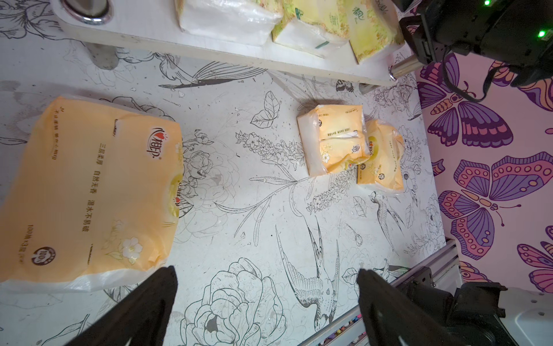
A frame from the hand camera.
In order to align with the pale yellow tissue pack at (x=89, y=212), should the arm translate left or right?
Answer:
Left!
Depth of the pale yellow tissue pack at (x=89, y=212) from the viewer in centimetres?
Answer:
It's about 14 centimeters away.
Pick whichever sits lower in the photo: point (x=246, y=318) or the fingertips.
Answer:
Point (x=246, y=318) is lower in the photo.
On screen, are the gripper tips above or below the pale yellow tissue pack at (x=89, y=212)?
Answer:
In the photo, the gripper tips are below the pale yellow tissue pack at (x=89, y=212).
